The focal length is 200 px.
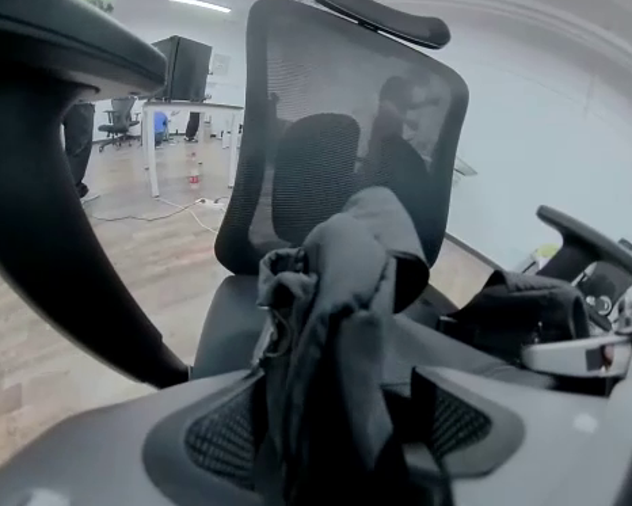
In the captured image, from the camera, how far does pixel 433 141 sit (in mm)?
378

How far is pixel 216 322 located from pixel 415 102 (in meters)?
0.549

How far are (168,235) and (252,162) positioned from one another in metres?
1.112

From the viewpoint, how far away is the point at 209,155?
304.9 cm

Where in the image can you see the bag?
(337, 315)

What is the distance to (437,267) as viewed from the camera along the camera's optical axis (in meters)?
1.511

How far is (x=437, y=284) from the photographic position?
4.287 feet

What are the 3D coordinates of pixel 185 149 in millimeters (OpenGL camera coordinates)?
(-2332, 1842, -3174)

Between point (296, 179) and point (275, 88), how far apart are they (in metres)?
0.162

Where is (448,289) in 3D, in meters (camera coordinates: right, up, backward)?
(0.948, -0.255, -1.279)

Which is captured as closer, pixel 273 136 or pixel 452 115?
pixel 273 136

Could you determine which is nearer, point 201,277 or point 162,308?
point 162,308

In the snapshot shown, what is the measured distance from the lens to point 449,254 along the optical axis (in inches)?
71.70

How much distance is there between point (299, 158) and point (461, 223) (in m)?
2.488

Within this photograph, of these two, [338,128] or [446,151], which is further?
[446,151]

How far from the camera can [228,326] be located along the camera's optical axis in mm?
258

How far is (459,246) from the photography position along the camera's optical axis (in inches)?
82.99

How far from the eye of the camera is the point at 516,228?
166.5 centimetres
